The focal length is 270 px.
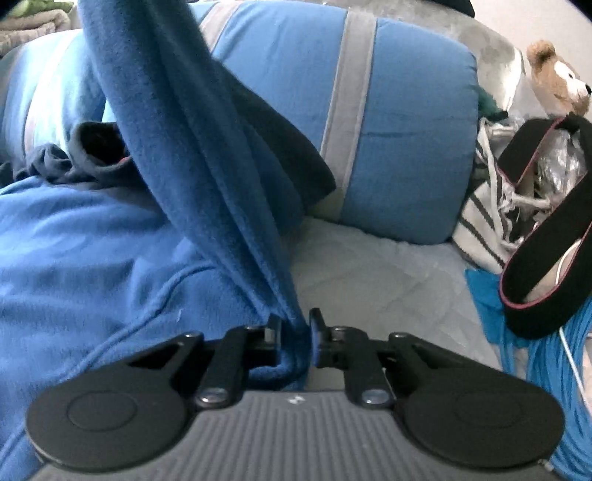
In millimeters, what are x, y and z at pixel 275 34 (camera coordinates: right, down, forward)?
(-27, -276, 289)

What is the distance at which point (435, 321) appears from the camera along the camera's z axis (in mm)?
210

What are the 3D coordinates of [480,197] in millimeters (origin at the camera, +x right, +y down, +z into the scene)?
(243, -58, 298)

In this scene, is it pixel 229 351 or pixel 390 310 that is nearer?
pixel 229 351

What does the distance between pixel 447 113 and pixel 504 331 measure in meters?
0.265

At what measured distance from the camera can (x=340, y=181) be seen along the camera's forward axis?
1.048 ft

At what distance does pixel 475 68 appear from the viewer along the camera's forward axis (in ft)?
0.901

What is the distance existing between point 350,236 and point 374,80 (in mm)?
199

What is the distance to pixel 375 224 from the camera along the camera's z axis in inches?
13.12

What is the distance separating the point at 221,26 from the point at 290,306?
393 mm

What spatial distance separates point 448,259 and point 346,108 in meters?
0.223

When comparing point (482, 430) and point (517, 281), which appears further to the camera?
point (517, 281)

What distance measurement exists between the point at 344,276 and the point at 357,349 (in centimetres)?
16.3

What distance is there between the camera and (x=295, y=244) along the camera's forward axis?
0.275 metres

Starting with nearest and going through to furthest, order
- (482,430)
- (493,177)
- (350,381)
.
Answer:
(482,430) < (350,381) < (493,177)

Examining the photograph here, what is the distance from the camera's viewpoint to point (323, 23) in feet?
0.931

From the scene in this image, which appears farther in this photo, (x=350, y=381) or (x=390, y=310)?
(x=390, y=310)

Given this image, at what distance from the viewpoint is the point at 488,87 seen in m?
0.359

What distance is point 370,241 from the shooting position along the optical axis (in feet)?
1.038

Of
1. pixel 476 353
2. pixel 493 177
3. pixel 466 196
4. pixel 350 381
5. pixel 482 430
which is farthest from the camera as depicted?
pixel 466 196

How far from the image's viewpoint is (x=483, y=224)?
0.943 ft

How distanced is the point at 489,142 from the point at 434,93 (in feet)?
0.345

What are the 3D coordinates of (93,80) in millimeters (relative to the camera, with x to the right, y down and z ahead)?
(-359, -291, 322)
